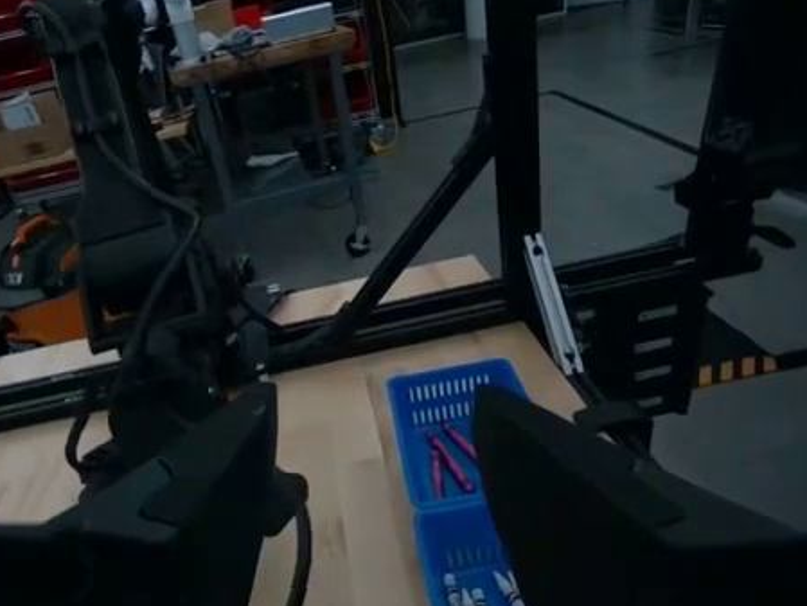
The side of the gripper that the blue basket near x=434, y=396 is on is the right.
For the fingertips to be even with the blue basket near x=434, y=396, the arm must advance 39 cm.
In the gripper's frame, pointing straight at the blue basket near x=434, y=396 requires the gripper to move down.
